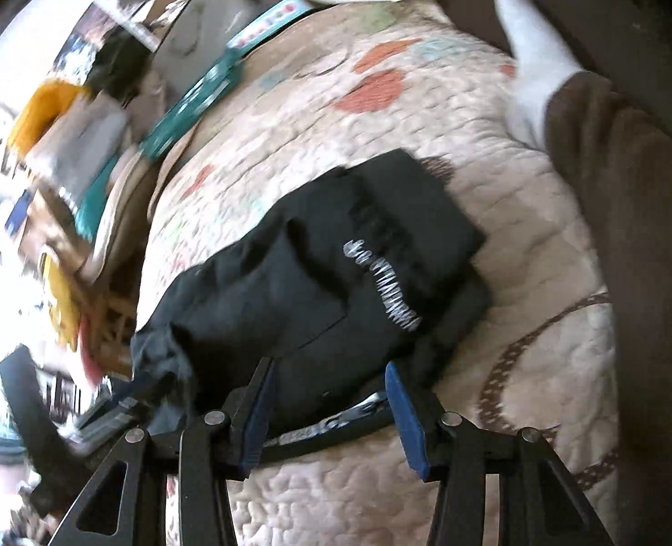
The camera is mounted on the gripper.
### Find the distance between the spot at pixel (436, 73) and the spot at pixel (275, 235). [millimeters] Just the number.
247

### Is it the spot at pixel (272, 323) or the spot at pixel (342, 454) that's closer to the camera?
spot at pixel (342, 454)

### From where this photo was taken, how far away is the spot at pixel (261, 201), in millimeters? Just the number.
305

### What distance separates the spot at pixel (282, 66) from the spot at pixel (342, 454), in millimeters? Just the number.
616

